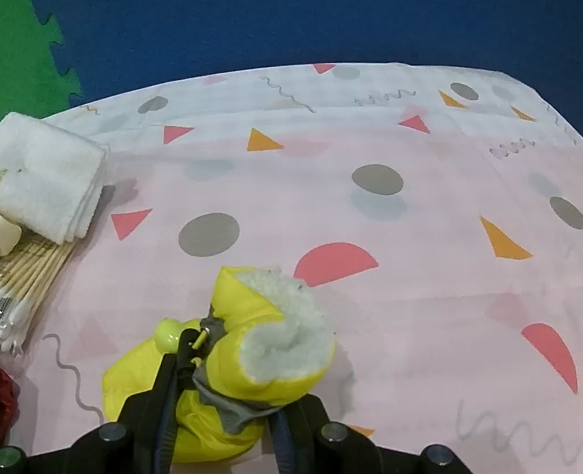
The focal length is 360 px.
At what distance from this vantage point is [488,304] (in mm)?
141

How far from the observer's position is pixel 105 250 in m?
0.174

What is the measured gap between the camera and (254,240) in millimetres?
174

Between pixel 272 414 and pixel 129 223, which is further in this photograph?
pixel 129 223

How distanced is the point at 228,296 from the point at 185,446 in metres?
0.048

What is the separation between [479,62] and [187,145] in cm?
36.5

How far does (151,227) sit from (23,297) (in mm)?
79

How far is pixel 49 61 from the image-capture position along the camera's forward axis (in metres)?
0.314

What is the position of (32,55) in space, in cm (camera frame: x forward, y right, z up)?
(30.0, -29.2, 23.3)

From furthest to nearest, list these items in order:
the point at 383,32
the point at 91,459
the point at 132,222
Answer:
the point at 383,32
the point at 132,222
the point at 91,459

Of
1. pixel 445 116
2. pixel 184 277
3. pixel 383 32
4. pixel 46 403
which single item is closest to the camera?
pixel 46 403

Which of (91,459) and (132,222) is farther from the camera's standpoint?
(132,222)

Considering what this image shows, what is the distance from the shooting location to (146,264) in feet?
0.540

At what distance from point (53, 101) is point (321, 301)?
0.414 metres

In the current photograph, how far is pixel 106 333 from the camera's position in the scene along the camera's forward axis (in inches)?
5.37

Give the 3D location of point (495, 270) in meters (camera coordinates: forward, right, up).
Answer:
(0.154, 0.102, -0.014)

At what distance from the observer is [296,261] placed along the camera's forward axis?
0.163 metres

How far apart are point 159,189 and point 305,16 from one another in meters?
0.252

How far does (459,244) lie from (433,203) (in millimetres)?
32

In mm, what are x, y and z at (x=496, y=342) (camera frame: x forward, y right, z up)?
(128, 89, -41)

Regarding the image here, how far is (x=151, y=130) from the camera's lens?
27.0cm

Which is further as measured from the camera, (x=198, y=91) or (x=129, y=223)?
(x=198, y=91)

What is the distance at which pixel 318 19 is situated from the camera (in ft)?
1.065
